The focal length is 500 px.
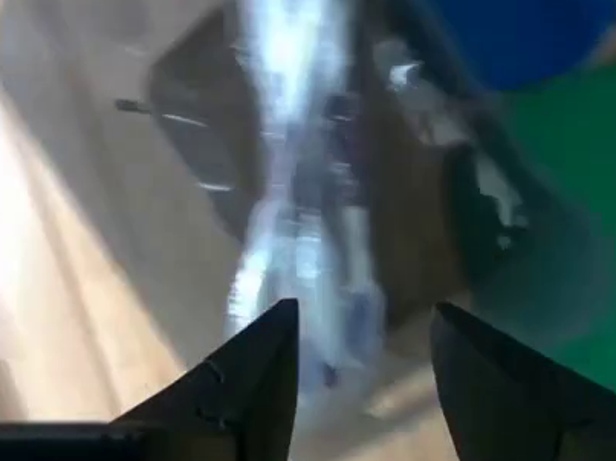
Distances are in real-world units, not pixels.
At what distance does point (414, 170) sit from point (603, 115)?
0.266 ft

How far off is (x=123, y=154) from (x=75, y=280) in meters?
0.075

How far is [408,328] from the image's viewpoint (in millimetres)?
227

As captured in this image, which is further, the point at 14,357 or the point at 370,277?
the point at 14,357

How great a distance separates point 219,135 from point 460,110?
0.373 ft

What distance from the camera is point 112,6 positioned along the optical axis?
25.1 cm

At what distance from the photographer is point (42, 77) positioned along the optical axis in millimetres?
265

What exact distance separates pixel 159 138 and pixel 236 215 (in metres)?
0.055

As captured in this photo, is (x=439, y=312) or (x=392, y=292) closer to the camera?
(x=439, y=312)

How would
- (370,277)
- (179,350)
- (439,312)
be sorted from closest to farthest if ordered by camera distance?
(439,312)
(370,277)
(179,350)

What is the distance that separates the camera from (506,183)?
0.217m

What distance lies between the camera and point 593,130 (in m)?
0.206

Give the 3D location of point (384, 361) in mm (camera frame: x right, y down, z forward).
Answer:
(34, 57, 215)

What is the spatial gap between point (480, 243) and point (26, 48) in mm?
251

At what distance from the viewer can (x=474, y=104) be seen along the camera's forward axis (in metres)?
0.216

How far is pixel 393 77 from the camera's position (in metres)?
0.221

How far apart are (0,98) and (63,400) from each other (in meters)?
0.171

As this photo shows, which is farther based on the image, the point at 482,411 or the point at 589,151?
the point at 589,151

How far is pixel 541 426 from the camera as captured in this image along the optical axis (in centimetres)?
6.1

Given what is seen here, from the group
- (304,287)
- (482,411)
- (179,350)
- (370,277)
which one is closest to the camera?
(482,411)

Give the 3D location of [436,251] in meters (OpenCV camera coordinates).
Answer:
(0.059, 0.010, 0.226)

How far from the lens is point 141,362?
0.886 ft

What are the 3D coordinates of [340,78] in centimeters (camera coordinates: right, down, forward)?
(1.4, -6.4, 21.0)
